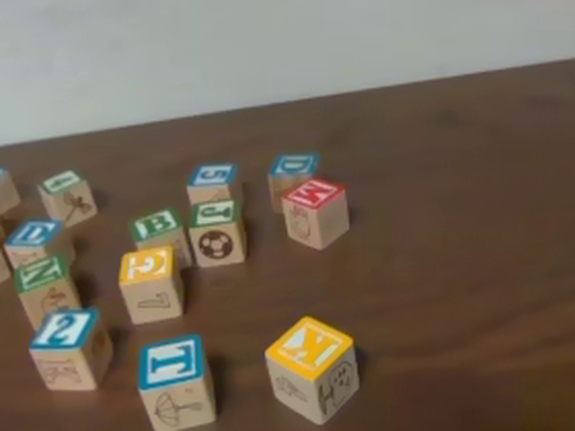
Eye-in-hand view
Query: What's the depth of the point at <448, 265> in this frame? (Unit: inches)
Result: about 15.0 inches
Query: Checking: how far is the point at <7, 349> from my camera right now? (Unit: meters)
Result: about 0.378 meters
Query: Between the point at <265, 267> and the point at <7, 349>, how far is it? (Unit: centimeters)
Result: about 15.8 centimeters
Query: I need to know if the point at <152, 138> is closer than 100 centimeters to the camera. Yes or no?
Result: yes
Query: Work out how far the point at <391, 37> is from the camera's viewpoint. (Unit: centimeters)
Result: about 58.7 centimeters
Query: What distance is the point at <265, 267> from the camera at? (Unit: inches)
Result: about 16.0 inches
